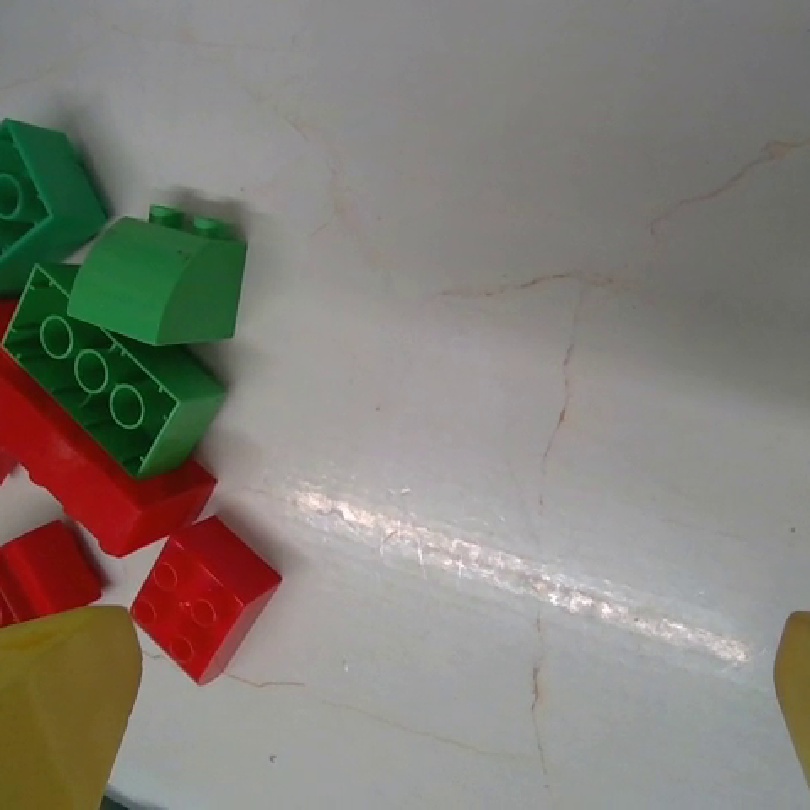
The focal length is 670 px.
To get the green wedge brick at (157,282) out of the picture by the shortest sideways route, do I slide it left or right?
left
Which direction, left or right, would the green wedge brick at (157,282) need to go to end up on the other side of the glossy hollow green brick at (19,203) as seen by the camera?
left
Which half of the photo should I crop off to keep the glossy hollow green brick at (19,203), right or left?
right
